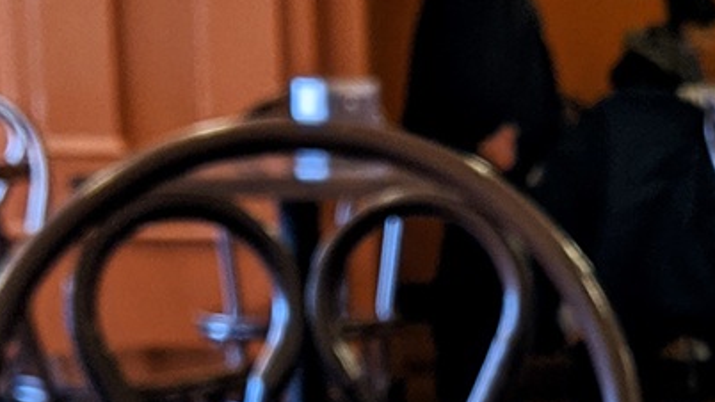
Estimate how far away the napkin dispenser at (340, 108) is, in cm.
347.3
